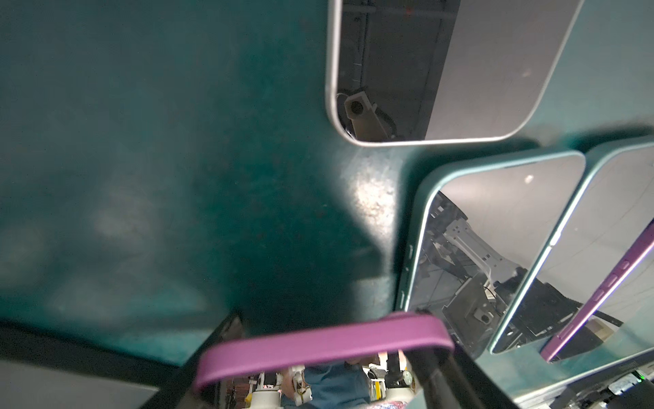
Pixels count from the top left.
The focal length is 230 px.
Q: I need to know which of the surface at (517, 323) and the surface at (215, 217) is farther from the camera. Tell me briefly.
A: the surface at (517, 323)
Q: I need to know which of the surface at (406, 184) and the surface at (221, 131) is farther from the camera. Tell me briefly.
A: the surface at (406, 184)
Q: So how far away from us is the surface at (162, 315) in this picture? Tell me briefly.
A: 8.6 cm or so.
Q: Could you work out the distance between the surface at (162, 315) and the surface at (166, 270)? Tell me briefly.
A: 2.1 cm or so.
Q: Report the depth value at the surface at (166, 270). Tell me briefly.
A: 7.8 cm from the camera.
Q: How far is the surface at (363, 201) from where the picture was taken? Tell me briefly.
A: It's about 8.5 cm away.
